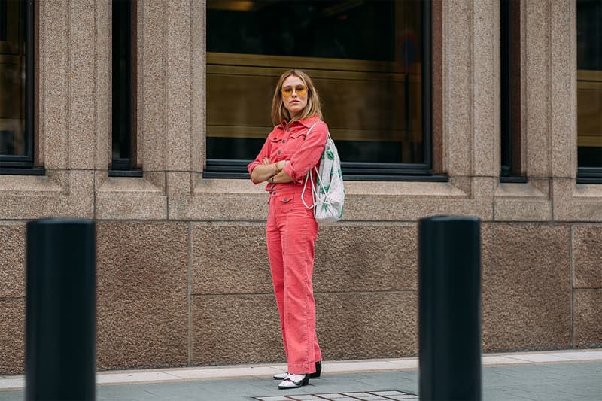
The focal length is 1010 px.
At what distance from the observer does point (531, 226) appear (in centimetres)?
866

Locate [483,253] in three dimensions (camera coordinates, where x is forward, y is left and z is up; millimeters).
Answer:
(8477, -1532, -442)

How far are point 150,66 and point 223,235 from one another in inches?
55.2

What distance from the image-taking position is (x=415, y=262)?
8.20 meters

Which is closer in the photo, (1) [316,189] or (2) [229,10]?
(1) [316,189]

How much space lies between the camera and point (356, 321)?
8016 mm

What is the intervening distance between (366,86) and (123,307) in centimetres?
296

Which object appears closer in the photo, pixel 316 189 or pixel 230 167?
pixel 316 189

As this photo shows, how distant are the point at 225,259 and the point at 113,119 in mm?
1397

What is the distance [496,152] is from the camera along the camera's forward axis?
28.5 ft

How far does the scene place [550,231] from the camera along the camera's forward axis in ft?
28.6

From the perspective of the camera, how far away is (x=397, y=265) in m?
8.17

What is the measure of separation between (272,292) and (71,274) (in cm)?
445

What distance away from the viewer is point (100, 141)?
24.6 feet

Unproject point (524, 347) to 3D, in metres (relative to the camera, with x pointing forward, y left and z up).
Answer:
(8.59, -1.91, -1.25)

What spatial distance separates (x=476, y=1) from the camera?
28.2 ft

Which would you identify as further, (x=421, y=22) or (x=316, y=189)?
(x=421, y=22)

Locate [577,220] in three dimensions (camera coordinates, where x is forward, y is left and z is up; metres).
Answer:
(8.83, -2.42, -0.18)

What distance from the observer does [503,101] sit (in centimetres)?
904

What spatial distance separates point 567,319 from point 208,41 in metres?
3.89

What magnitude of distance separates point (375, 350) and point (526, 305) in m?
1.46
